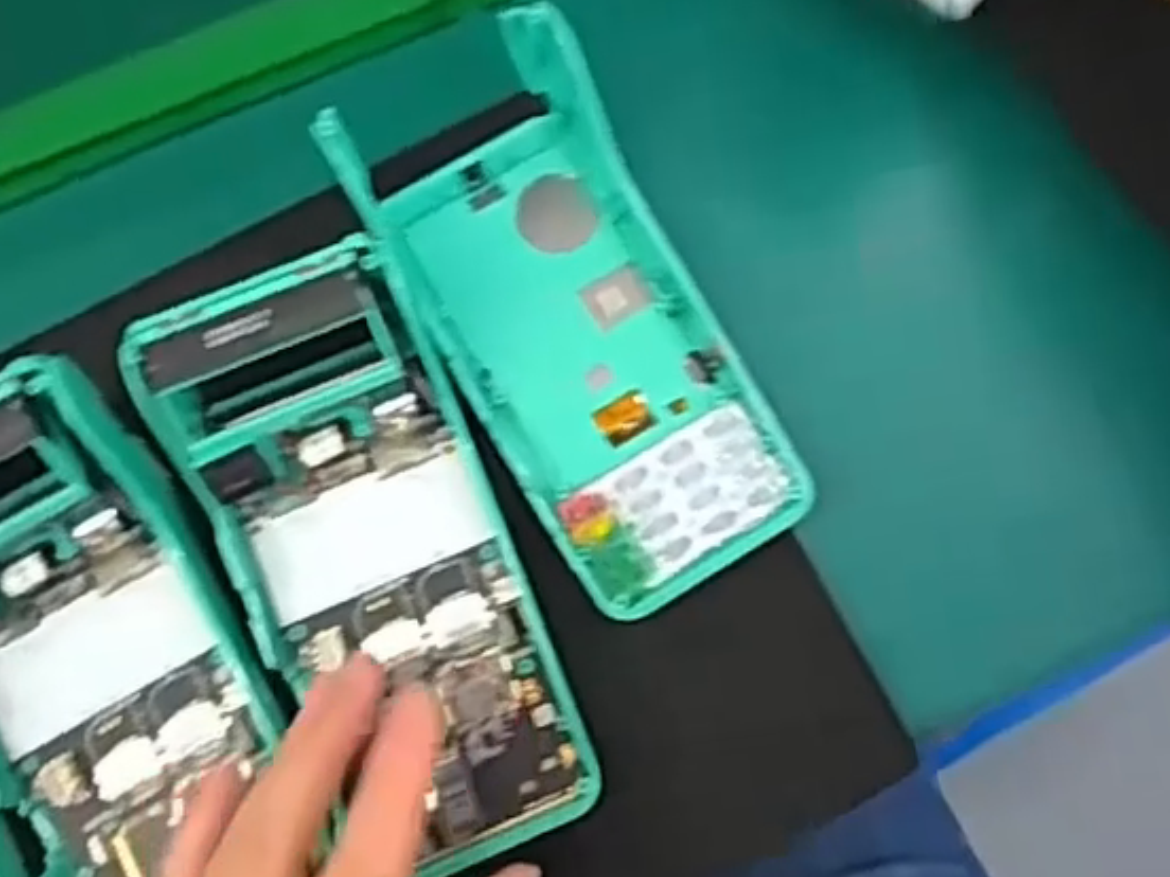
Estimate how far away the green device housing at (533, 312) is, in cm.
36.4
